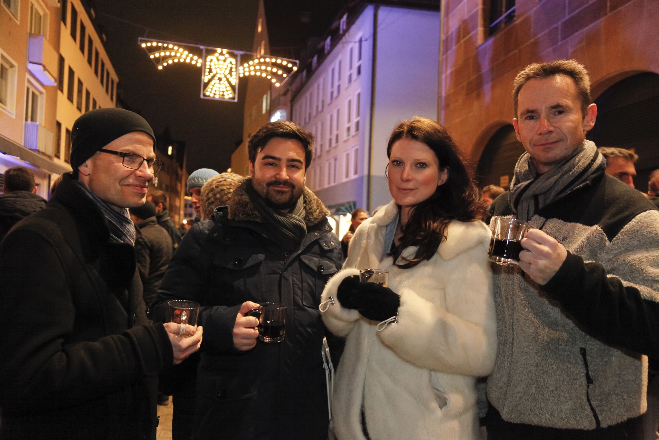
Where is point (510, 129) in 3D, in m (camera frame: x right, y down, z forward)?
(3.29, -1.64, 8.56)

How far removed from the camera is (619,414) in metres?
1.90

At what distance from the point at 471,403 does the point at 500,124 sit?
7505 mm

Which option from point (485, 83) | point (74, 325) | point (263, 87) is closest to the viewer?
point (74, 325)

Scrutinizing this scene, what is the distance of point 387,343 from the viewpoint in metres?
2.12

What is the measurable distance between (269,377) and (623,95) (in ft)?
20.0

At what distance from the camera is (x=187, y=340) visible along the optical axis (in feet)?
6.39

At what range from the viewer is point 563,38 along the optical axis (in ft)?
23.3

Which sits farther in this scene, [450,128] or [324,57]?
[324,57]

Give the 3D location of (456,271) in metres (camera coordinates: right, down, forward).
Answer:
(0.60, 0.24, 2.20)

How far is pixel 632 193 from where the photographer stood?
2010mm

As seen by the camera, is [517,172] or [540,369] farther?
[517,172]

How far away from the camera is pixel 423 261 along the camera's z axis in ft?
7.58

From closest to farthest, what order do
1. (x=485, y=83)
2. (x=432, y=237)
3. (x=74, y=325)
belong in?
(x=74, y=325)
(x=432, y=237)
(x=485, y=83)

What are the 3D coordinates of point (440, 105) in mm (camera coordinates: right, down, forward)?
(2546, -2626, 10828)

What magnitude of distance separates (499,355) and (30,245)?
1.98 metres

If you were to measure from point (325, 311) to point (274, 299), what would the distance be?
1.06 ft

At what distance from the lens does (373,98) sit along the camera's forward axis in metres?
19.5

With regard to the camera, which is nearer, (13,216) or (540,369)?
(540,369)

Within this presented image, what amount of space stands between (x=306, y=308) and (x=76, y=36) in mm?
24702

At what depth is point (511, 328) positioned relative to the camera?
2.14m

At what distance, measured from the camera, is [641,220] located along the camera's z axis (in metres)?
1.88

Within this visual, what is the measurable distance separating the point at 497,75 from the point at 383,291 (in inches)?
310
